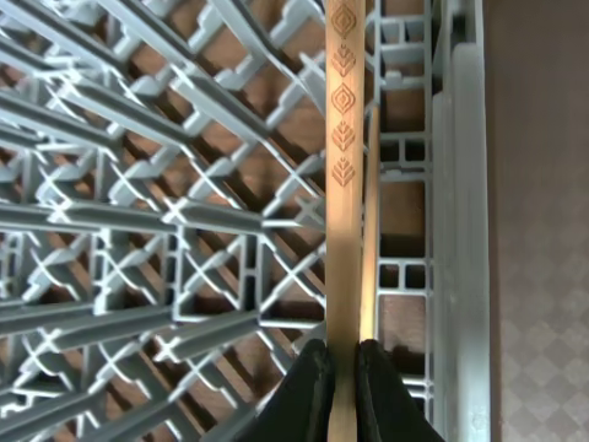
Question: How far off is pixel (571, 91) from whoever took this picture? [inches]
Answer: 7.7

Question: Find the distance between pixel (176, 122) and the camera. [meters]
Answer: 0.261

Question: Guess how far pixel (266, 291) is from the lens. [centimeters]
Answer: 23.0

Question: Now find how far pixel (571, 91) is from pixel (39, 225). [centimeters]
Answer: 29.0

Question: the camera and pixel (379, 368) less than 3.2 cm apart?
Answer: No

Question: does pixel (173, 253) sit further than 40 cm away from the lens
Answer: No

